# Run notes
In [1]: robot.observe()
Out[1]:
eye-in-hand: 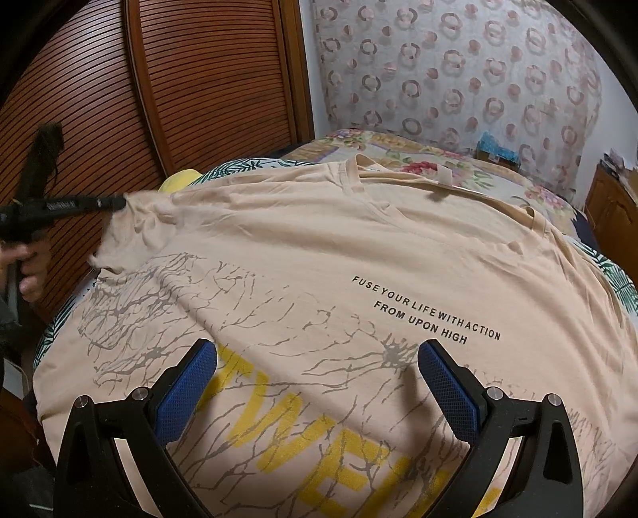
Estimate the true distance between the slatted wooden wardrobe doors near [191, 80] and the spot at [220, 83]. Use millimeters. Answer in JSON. {"value_mm": 127}
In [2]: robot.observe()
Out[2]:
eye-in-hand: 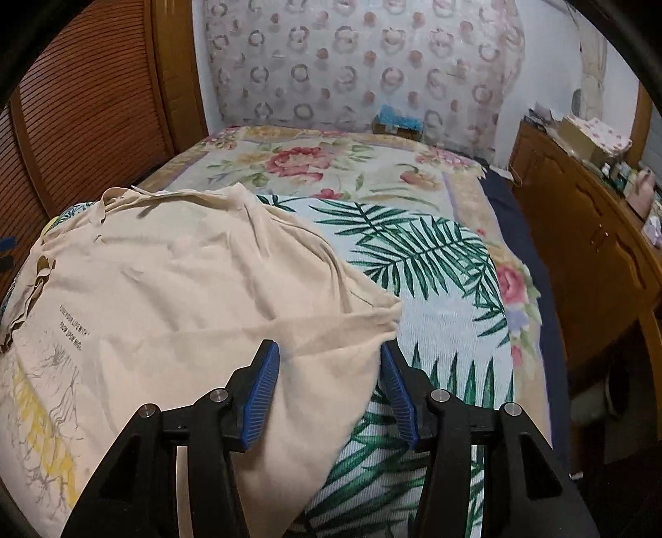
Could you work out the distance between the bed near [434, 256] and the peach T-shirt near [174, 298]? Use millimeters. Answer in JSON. {"value_mm": 184}
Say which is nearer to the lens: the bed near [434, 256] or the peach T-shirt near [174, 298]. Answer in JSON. {"value": "peach T-shirt"}
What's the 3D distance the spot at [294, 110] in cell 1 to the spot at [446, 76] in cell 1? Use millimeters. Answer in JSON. {"value_mm": 1098}
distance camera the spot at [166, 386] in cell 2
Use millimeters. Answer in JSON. {"value_mm": 113}
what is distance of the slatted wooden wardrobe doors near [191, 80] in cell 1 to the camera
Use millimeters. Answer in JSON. {"value_mm": 564}
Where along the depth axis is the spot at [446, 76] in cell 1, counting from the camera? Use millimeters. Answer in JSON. {"value_mm": 1115}
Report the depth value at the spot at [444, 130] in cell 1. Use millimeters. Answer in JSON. {"value_mm": 1402}
